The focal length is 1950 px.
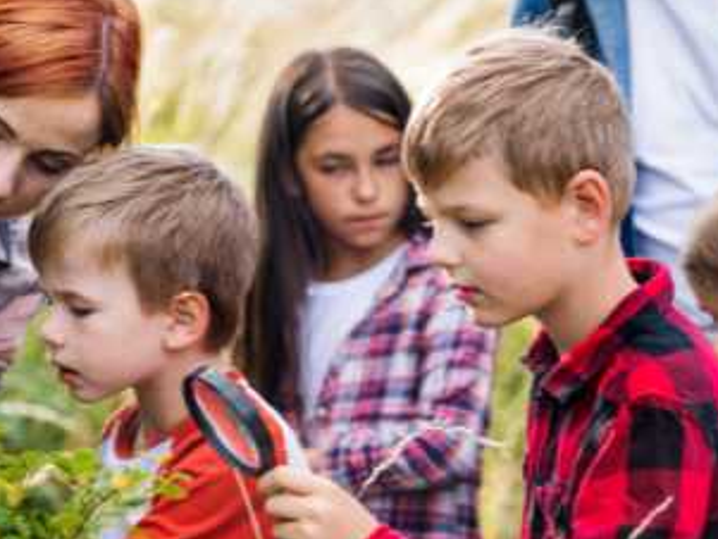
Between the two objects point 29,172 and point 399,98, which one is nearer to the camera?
point 29,172

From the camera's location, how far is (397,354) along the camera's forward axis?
383cm

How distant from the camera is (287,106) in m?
4.09

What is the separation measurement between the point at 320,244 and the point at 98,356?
1180mm

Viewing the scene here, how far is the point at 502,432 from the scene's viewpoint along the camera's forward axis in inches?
210

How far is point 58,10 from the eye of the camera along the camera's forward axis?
3.07m

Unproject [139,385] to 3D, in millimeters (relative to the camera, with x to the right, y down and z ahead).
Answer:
(-335, 177, 3025)

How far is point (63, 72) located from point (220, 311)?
0.44 metres

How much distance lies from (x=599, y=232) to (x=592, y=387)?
22cm

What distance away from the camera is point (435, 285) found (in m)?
3.90

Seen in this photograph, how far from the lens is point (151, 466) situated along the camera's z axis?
9.72 feet

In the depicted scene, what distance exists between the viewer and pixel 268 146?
407cm

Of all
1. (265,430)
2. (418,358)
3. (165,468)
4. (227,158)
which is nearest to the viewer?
(265,430)

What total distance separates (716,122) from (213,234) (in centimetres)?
144

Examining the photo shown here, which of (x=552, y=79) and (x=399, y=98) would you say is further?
(x=399, y=98)

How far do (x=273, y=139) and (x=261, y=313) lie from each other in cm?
39

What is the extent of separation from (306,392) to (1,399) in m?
1.45

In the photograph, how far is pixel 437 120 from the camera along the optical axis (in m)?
2.70

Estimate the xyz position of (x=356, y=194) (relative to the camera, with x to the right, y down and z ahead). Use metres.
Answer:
(0.00, -0.15, 3.93)

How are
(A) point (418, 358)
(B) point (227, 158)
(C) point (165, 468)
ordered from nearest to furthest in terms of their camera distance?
(C) point (165, 468) < (A) point (418, 358) < (B) point (227, 158)

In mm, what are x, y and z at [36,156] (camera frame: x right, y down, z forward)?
(-499, -177, 3072)

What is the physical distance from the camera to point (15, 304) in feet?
10.7

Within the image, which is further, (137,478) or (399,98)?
(399,98)
